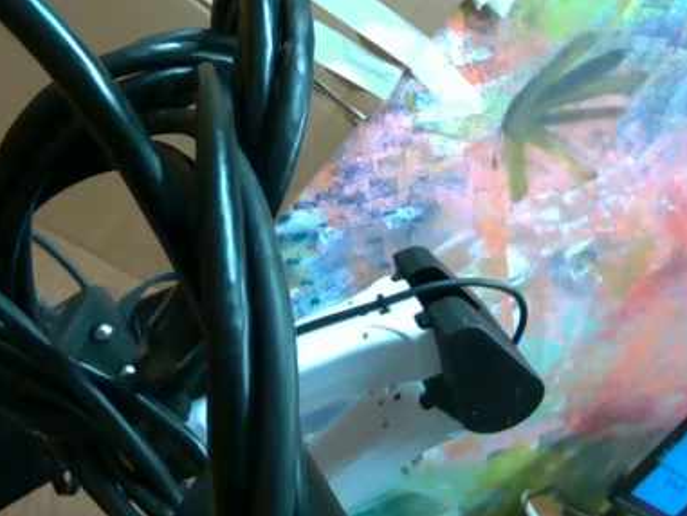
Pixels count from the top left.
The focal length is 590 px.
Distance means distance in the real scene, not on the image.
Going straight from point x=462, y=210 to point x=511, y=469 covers 72.3 centimeters.
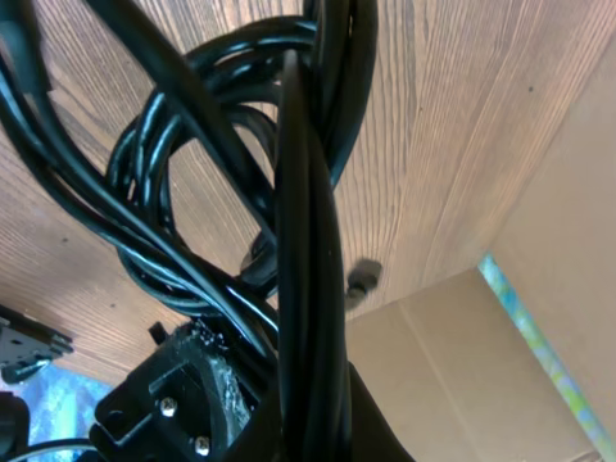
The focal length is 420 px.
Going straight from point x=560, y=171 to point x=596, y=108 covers 12.6 centimeters.
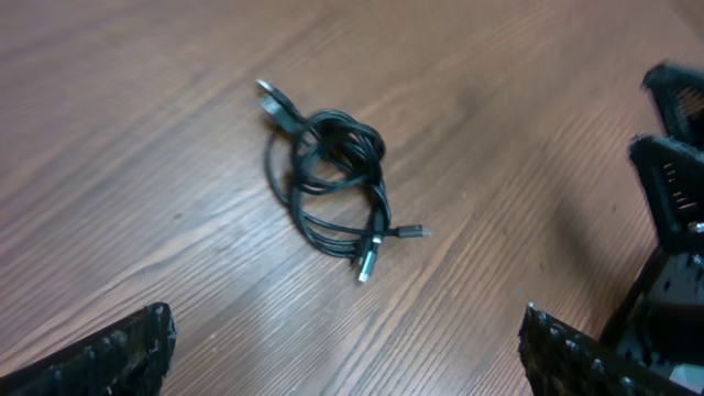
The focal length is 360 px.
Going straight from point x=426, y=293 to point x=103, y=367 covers 31.5 centimeters.
